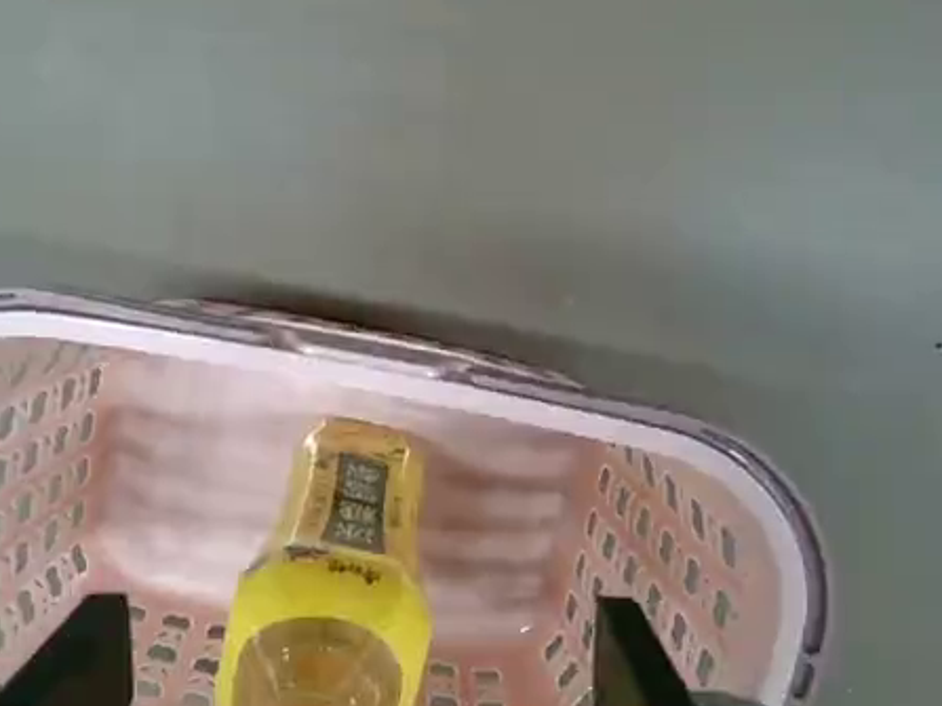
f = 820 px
What is the projected distance from the fingertips to the basket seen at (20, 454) along the approach direction (inches)? Round it.
6 inches.

What left-right shift would put the TCP in line with the basket (inches)? Round it.
Left: 6 inches.

